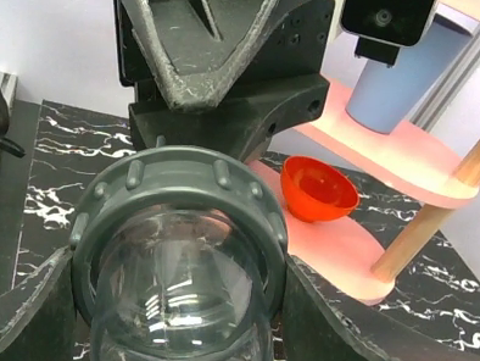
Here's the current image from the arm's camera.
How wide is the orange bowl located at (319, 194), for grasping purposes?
About 104 mm, judging by the image.
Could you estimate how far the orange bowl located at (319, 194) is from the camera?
That's 668 mm.
